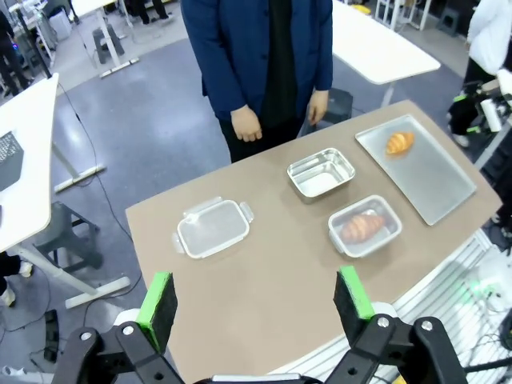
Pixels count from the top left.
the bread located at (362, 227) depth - 74.5 centimetres.
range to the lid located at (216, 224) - 80.3 centimetres.
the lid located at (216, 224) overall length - 23.5 centimetres.
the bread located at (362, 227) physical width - 7.5 centimetres.
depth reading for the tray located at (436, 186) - 85.0 centimetres.
